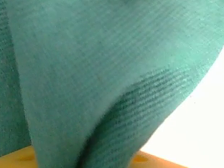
point 89,7 or point 214,133 nearer to camera
Answer: point 89,7
Could you estimate how far point 223,72 is from the camera? [cm] No need to be exact. Number only.
Answer: 17
Give me the depth of point 11,5. [cm] No need to be exact. Number only.
Answer: 7
Please determine how far apart point 223,72 and point 82,133 are. [cm] No need to be exact. Number only.
Answer: 13
Straight-line distance, point 124,133 to point 214,133? [cm] No need to be exact. Number only.
Answer: 14
How far does point 124,133 lie from the point of view of this shot? [cm] No need to be exact. Number only.
Answer: 7
How much distance separates the camera from point 108,154? [cm] No need to be exact. Number only.
Answer: 7
Is distance camera to point 82,133 smaller than 10 centimeters?
Answer: yes
